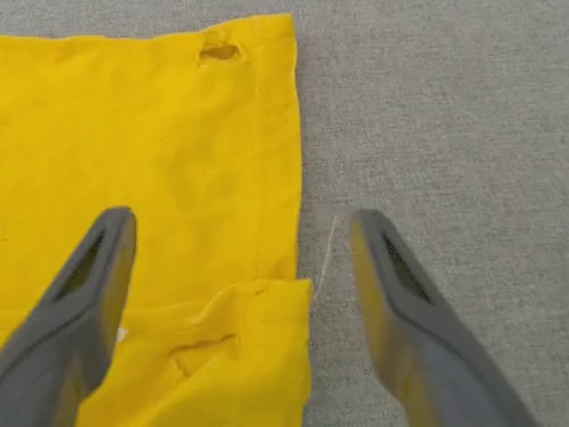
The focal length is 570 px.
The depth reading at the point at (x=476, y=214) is 0.200 meters.
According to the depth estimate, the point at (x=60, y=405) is 0.074 meters from the camera.
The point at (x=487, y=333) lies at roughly 0.180 meters from the camera.
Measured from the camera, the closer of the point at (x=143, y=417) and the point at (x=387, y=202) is the point at (x=143, y=417).
